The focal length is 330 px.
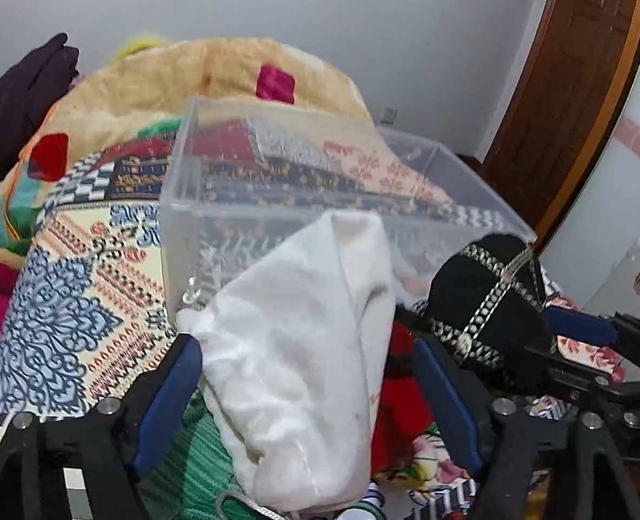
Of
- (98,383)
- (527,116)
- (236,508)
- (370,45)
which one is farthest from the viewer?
(527,116)

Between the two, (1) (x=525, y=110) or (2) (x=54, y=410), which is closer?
(2) (x=54, y=410)

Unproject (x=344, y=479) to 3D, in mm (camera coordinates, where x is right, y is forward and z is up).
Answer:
(8, 88, -69)

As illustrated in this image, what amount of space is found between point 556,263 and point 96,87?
161.4cm

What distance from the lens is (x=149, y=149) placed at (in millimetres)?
311

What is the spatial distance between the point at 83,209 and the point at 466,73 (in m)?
2.098

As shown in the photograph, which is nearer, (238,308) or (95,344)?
(238,308)

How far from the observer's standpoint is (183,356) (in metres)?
0.093

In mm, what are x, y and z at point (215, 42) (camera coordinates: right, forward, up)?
(-220, 573, 463)

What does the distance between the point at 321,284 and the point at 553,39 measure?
233.7cm

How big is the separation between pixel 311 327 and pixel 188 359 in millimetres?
43

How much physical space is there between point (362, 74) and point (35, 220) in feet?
5.190

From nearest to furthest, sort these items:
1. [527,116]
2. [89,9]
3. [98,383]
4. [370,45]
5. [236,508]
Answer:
[236,508], [98,383], [89,9], [370,45], [527,116]

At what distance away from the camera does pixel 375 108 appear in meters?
1.662

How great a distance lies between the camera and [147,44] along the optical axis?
103.1 cm

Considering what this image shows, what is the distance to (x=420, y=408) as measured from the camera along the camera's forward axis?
0.481ft

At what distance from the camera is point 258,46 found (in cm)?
61.4

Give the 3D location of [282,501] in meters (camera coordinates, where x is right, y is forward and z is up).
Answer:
(-0.011, 0.081, -0.073)

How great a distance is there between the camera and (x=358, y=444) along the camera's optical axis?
95mm

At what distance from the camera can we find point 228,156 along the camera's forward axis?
0.940 ft

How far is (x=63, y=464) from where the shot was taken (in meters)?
0.052

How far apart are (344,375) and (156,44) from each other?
1498 mm
